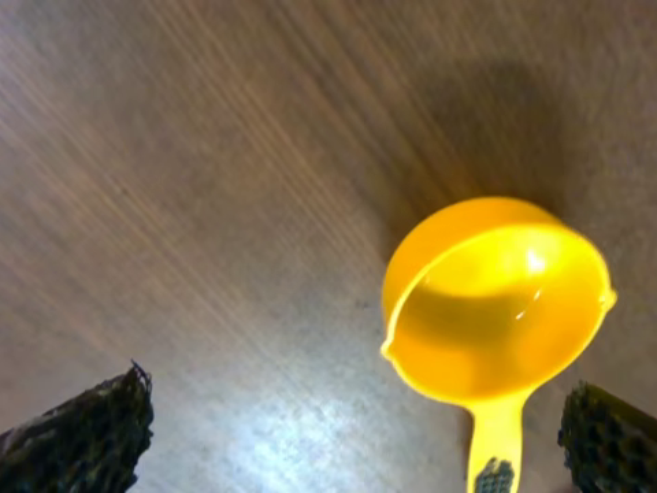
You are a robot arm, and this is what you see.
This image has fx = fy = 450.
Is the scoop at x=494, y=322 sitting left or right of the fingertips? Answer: right
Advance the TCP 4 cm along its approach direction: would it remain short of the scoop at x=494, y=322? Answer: yes
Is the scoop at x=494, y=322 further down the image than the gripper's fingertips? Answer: no
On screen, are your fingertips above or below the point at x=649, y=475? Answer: above
